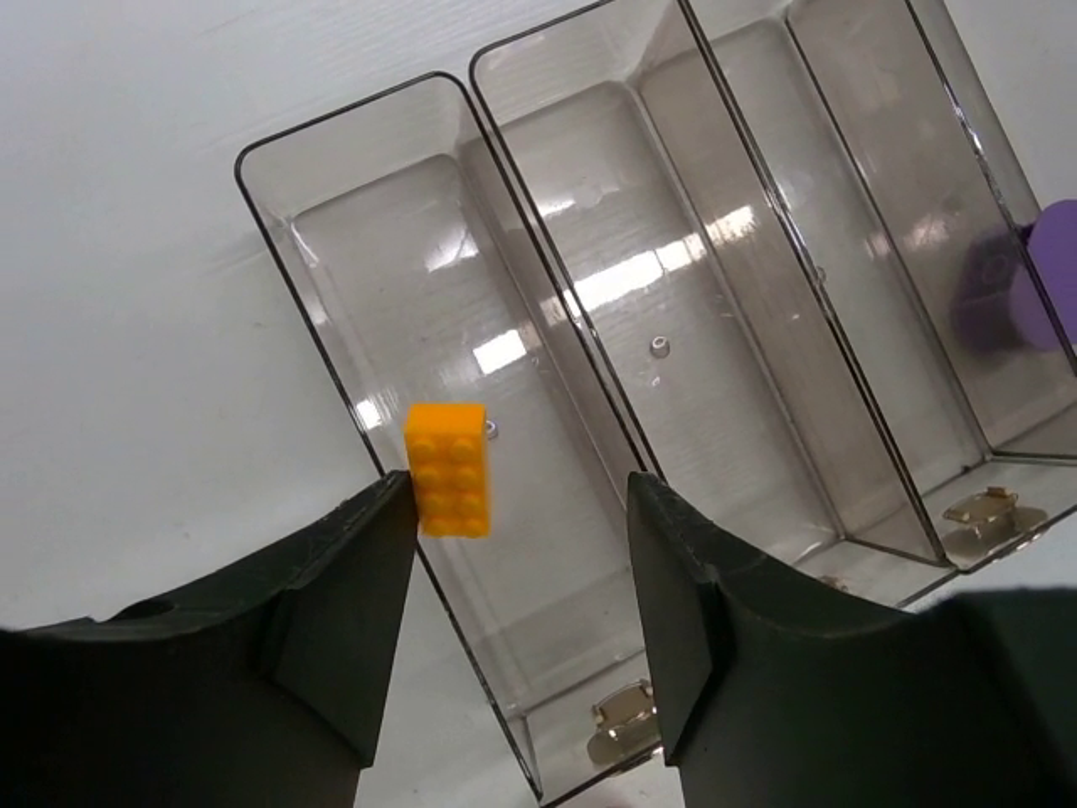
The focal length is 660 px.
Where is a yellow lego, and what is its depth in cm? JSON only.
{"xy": [443, 433], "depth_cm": 14.1}
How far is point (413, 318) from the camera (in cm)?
26.6
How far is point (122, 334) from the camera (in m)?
0.25
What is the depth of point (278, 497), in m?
0.26
